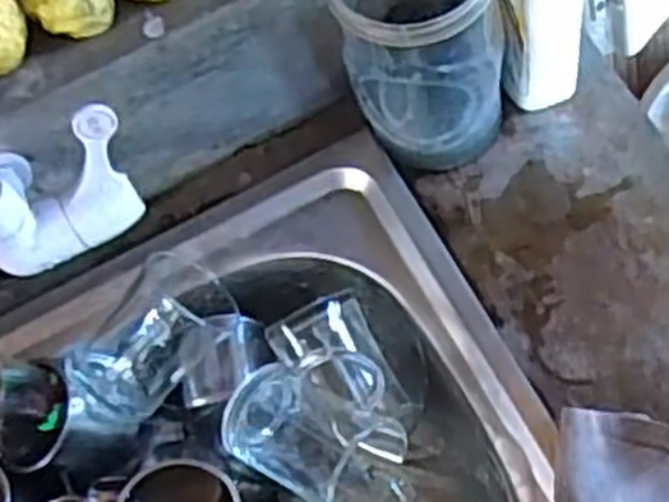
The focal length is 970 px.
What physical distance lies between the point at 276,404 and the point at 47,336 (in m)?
0.163

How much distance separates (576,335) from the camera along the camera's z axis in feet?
1.963

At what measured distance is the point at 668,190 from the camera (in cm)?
63.0

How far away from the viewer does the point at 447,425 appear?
63.5 centimetres

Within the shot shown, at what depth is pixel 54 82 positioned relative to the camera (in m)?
0.605

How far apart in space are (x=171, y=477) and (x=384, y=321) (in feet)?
0.582

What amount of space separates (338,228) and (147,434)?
198 mm

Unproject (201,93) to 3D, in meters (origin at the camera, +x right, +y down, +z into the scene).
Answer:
(-0.082, -0.099, 0.654)

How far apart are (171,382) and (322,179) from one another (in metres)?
0.171

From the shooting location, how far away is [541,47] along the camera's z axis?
2.032ft

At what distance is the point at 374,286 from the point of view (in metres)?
0.662

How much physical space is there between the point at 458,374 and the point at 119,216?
22.6 centimetres

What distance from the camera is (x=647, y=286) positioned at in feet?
1.974

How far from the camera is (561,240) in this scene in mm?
631

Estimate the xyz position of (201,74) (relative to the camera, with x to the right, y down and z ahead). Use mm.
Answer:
(-80, -109, 643)

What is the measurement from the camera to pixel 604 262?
61.6 centimetres

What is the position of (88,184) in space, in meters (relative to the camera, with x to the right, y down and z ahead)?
(-0.137, -0.036, 0.589)
